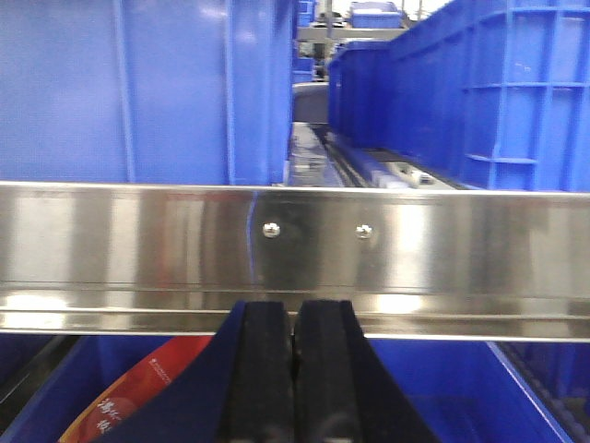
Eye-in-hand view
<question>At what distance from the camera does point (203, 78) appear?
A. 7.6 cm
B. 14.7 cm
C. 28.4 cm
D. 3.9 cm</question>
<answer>C</answer>
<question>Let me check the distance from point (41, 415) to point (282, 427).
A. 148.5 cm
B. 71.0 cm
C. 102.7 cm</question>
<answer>B</answer>
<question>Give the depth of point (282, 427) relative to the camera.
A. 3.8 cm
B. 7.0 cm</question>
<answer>B</answer>
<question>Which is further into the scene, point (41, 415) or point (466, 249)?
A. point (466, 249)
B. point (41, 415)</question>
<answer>B</answer>
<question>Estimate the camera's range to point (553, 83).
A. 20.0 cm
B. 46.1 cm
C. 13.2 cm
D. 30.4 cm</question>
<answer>D</answer>
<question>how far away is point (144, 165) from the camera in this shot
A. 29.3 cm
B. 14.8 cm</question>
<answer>A</answer>
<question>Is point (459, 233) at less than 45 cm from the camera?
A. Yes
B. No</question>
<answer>A</answer>
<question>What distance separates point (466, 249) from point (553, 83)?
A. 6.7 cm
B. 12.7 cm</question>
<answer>B</answer>
